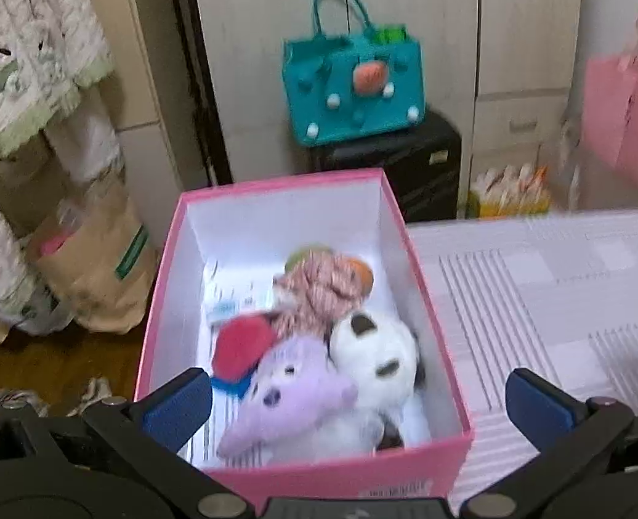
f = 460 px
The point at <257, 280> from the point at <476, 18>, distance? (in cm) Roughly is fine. Roughly 94cm in a straight line.
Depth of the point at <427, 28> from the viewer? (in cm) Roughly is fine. Estimated at 101cm.
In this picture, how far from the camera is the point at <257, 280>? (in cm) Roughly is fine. It's roughly 48cm from the lens.
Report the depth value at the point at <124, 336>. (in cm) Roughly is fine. It's about 130cm away.
